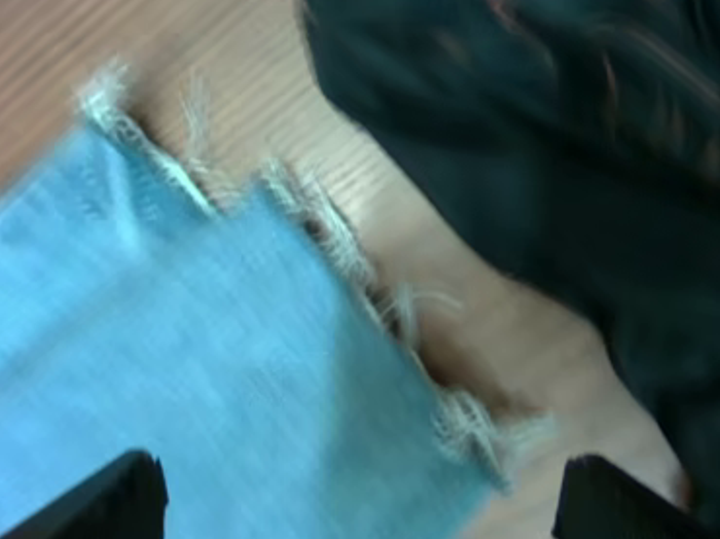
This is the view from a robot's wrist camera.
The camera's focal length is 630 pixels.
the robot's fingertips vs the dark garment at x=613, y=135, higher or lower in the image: lower
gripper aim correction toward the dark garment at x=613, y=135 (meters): right 0.061, up 0.035
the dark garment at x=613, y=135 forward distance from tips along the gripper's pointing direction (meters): 0.079
